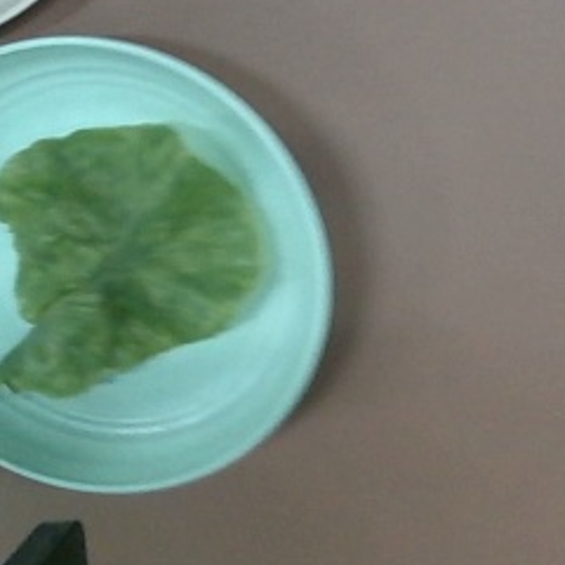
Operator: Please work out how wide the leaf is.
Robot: 4.2 in.
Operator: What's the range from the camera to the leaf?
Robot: 15.0 in.
